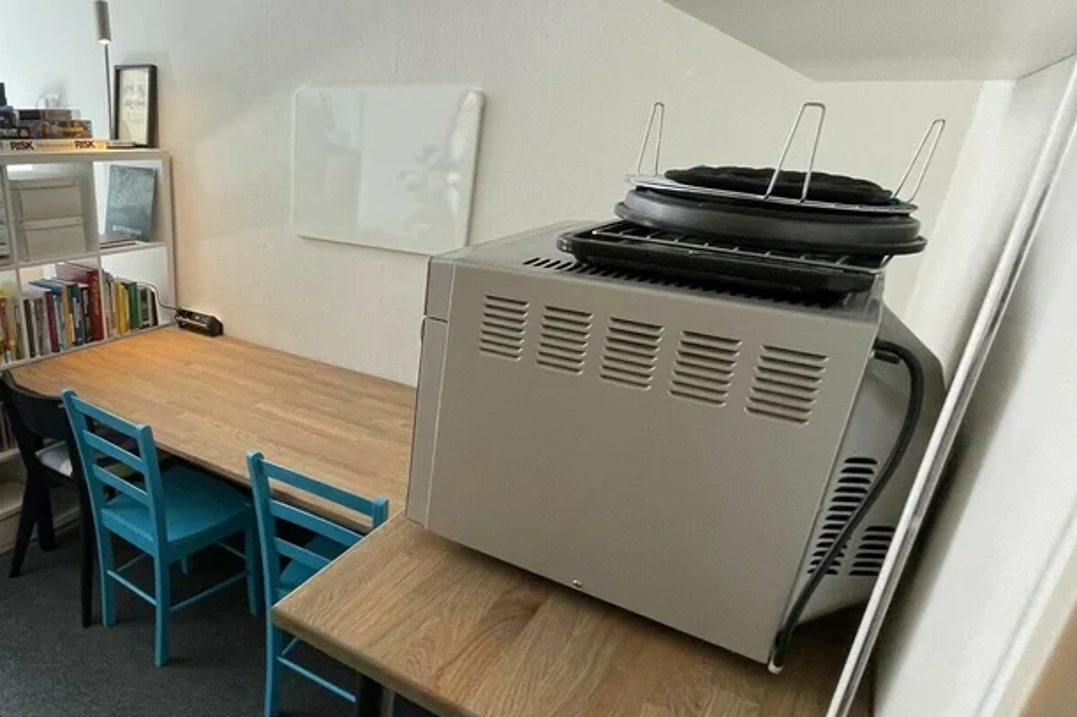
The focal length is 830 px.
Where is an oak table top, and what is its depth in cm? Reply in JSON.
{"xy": [249, 409], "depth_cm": 230.4}
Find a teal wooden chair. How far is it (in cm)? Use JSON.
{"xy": [154, 513], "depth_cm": 207.4}
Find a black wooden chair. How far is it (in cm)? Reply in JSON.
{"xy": [44, 476], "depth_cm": 254.2}
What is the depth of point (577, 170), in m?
2.05
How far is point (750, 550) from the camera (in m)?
0.99
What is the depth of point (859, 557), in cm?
100.7
